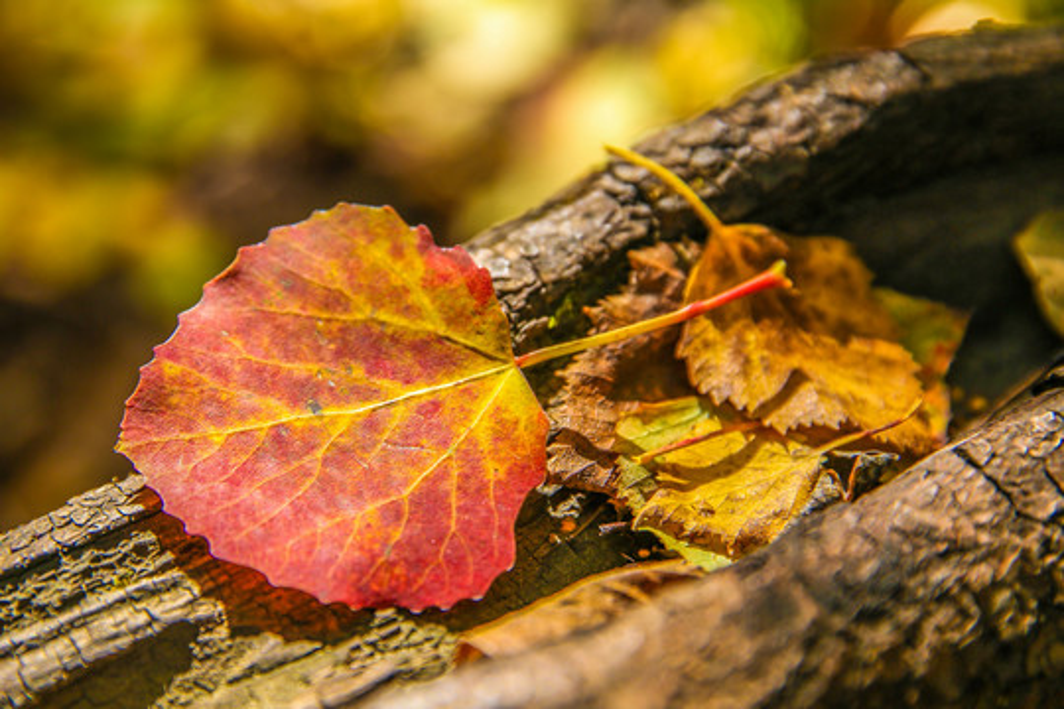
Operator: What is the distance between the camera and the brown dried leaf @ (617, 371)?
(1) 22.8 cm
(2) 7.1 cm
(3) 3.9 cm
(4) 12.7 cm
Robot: (4) 12.7 cm
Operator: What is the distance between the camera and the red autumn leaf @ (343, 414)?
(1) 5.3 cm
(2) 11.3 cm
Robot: (2) 11.3 cm
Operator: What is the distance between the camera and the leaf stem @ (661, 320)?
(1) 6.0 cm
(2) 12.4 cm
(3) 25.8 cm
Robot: (2) 12.4 cm
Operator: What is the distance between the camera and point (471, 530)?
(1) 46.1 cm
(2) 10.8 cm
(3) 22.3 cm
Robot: (2) 10.8 cm
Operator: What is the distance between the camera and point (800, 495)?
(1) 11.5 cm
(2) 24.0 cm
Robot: (1) 11.5 cm
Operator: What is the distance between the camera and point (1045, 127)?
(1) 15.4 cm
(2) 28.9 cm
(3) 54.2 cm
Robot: (1) 15.4 cm
